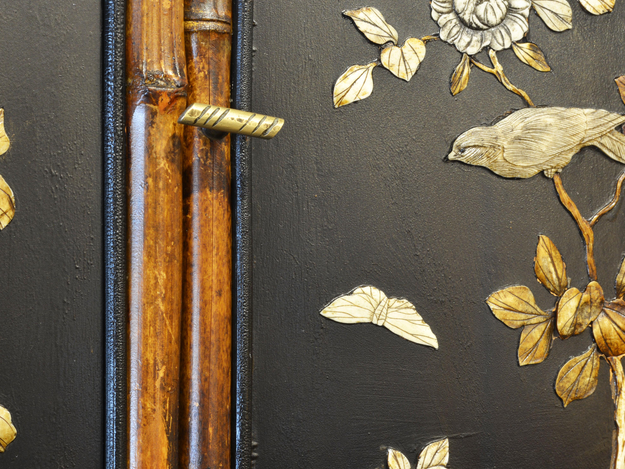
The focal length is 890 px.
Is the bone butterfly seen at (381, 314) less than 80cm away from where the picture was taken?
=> Yes
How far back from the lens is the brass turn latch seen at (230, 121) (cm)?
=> 38.7cm
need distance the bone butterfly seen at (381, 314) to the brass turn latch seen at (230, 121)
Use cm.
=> 11.7cm
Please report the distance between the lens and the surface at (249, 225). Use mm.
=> 409mm
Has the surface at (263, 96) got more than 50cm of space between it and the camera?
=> No
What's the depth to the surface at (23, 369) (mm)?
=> 382mm
